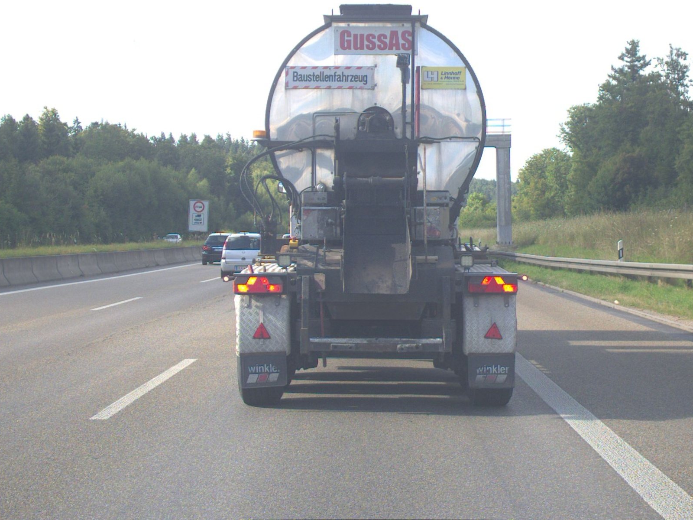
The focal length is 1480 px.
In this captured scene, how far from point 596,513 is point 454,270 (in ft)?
14.8

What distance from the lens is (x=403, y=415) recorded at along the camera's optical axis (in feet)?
41.2

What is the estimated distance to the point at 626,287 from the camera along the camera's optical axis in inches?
1420

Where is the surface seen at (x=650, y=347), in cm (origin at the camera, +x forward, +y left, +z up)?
(2019, -414, -119)

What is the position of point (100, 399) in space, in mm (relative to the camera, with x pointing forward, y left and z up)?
(13803, 2280, -1283)

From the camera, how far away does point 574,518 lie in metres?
8.08

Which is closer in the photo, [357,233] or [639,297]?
[357,233]

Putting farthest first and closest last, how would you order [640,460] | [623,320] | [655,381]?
[623,320]
[655,381]
[640,460]

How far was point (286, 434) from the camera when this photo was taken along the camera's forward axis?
11.4 m

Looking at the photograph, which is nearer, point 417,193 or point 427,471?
point 427,471

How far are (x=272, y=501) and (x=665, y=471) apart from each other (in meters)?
2.77

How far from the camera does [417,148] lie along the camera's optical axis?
12.9 metres

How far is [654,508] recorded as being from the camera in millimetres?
8319

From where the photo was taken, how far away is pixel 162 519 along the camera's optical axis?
801 cm

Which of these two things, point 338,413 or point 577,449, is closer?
point 577,449

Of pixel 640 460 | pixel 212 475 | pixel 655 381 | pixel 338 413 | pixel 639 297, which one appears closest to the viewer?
pixel 212 475

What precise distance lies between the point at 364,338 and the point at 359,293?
2.10 meters

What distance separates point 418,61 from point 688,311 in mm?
16521

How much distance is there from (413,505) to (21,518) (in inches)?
84.9

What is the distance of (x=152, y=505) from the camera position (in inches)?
326

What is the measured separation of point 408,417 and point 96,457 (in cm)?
319

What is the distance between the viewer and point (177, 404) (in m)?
13.3

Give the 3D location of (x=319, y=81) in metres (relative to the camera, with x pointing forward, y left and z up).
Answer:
(13.20, 0.24, 1.58)
